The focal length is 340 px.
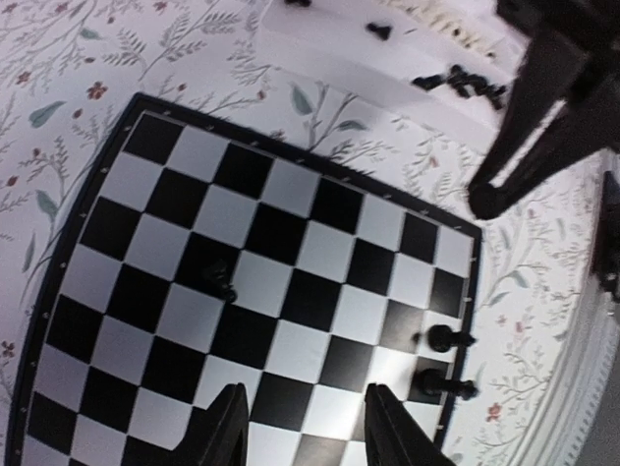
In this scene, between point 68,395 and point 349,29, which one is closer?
point 68,395

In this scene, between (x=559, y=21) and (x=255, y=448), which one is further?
(x=255, y=448)

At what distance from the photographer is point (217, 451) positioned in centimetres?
6.5

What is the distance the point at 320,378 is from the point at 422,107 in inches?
8.65

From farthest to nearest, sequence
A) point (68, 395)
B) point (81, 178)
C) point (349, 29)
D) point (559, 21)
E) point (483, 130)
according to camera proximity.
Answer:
point (349, 29), point (483, 130), point (81, 178), point (68, 395), point (559, 21)

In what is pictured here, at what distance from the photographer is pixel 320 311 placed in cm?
19.4

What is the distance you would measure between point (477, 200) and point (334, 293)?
4.10 inches

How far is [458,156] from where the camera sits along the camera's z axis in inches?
10.97

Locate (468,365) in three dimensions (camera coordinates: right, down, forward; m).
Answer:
(0.126, 0.105, 0.232)

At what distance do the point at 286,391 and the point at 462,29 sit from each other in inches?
16.14

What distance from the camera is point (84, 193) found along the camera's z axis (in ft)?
0.558

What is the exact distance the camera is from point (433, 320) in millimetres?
214

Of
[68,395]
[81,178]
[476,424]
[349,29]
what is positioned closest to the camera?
[68,395]

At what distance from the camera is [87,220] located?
0.168 metres

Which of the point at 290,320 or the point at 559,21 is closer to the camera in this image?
the point at 559,21

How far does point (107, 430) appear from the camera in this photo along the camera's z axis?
0.143 meters

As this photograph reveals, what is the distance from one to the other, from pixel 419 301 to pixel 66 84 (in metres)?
0.310

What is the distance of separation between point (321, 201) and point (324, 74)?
110 millimetres

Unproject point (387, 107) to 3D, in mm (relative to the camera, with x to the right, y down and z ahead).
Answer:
(66, -106, 265)

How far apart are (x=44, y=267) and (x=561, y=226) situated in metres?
0.476

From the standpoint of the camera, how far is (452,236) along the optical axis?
0.235 metres

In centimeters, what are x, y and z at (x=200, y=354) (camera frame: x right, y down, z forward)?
(-6.0, 6.7, 17.0)

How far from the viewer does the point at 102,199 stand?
0.173 m
